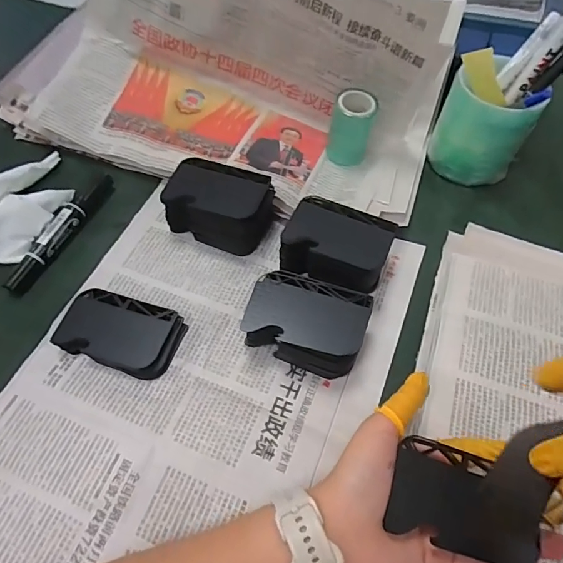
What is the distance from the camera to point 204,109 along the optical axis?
472 mm

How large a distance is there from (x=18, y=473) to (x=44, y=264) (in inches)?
6.81

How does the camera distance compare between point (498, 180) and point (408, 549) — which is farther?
point (498, 180)

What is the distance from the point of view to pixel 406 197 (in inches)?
16.53

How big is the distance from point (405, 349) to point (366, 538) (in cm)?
15.7

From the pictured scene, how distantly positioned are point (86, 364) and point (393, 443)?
241 mm

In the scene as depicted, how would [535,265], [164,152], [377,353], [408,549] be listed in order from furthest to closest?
[164,152] → [535,265] → [377,353] → [408,549]

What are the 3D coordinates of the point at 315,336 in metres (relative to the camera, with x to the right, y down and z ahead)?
(0.025, 0.040, 0.318)

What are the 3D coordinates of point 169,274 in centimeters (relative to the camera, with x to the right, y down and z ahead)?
(-10.0, -0.6, 39.4)

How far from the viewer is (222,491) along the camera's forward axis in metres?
0.303

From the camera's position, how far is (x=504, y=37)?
470mm

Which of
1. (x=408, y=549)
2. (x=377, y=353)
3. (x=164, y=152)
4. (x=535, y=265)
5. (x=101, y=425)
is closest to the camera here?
(x=408, y=549)

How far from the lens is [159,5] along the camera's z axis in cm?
43.5

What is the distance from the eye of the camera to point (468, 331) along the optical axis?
0.363m

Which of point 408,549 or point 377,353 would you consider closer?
point 408,549

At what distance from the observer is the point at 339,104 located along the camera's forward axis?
1.363 ft

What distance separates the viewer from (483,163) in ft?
1.416

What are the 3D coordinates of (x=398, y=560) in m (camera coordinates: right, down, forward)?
(0.065, 0.157, 0.247)

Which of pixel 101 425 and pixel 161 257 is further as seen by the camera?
pixel 161 257

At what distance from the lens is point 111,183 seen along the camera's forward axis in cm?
43.7

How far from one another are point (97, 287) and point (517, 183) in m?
0.422

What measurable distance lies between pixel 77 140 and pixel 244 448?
346 millimetres

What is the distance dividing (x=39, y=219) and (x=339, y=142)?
0.302 metres
